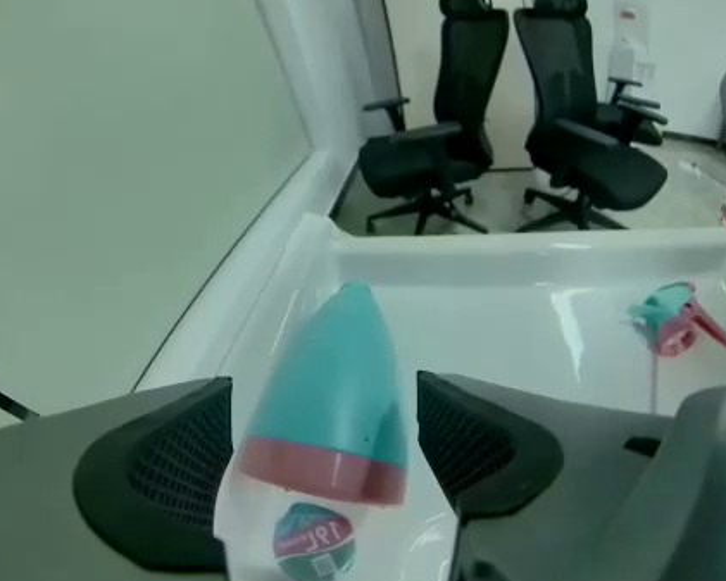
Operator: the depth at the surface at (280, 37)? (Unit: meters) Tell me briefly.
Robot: 0.956 m, roughly.
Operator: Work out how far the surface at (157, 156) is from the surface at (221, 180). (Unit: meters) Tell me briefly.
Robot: About 0.287 m, straight-line.
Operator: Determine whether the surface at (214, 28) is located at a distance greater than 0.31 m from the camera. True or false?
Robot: True.
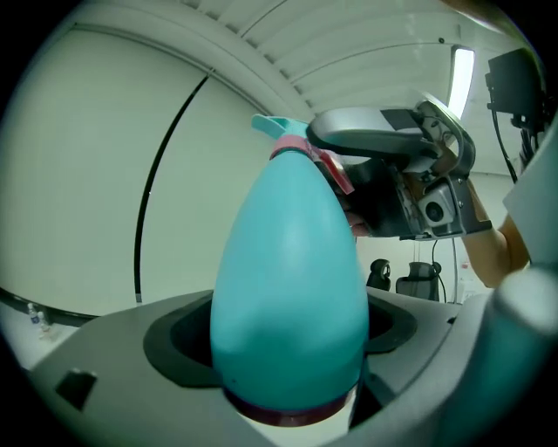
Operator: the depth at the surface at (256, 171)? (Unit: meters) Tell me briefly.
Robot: 1.192 m, roughly.
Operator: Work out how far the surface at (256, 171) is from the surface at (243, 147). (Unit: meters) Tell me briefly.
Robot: About 0.254 m, straight-line.
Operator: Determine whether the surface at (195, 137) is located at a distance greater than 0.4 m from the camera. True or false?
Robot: True.
